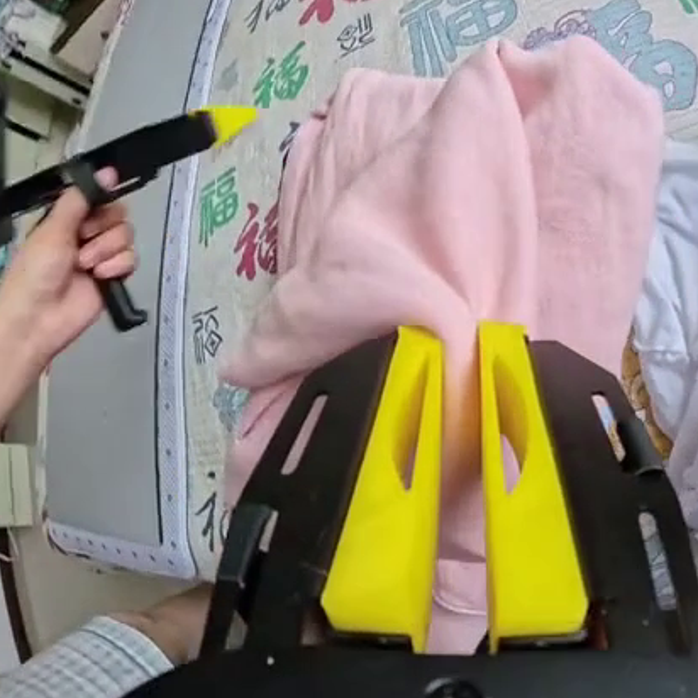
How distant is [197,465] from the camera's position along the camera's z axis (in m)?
0.716

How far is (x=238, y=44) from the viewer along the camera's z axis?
89.1 centimetres

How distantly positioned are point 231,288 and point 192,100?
1.641ft

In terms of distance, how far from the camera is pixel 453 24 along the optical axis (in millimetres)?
575

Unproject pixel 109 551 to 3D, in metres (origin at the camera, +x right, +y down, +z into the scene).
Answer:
(-0.473, 0.375, 0.827)

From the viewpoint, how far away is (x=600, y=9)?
451 mm

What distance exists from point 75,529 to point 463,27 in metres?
1.149

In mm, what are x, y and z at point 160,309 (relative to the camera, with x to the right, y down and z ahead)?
(-328, -66, 806)

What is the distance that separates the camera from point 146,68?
1.155 metres

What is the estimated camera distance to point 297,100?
2.363 ft

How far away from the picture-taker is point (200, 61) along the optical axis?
0.968 metres

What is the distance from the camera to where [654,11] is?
410mm

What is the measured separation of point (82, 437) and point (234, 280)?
0.505 metres

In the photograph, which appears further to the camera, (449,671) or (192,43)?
(192,43)

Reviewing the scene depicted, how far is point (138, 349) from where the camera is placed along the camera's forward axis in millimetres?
820

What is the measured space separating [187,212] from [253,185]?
0.173 meters

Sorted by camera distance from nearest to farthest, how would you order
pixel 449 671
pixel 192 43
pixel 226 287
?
pixel 449 671, pixel 226 287, pixel 192 43

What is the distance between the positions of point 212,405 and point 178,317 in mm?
169

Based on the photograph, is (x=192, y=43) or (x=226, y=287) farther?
(x=192, y=43)

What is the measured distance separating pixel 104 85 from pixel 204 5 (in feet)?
1.667

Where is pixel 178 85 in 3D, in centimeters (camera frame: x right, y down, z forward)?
(-42.2, -59.6, 99.8)

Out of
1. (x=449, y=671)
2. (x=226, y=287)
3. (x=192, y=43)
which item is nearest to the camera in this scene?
(x=449, y=671)
